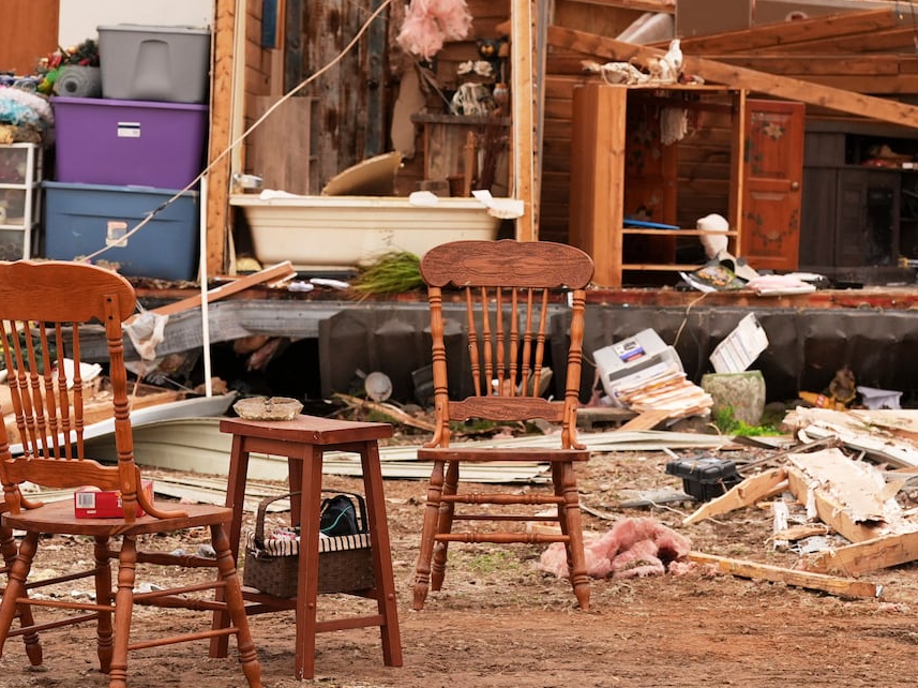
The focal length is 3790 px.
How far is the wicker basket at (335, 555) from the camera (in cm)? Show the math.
Endpoints: (244, 555), (372, 555)
Real size ≈ 30.1 cm
Size in pixels = 372 − 244 = 128 px
Depth = focal length × real size / size in pixels = 3790 × 30.1 / 128 = 891.2 cm
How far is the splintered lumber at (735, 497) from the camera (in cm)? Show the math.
Endpoints: (683, 521), (787, 473)
Real size ≈ 41.7 cm
Size in pixels = √((787 − 683)² + (521 − 473)²) = 115 px
Depth = focal length × real size / size in pixels = 3790 × 41.7 / 115 = 1374.3 cm
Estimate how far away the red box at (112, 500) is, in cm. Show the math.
Endpoints: (73, 505), (152, 497)
Real size ≈ 16.7 cm
Size in pixels = √((152 − 73)² + (505 − 497)²) = 79 px
Depth = focal length × real size / size in pixels = 3790 × 16.7 / 79 = 801.2 cm
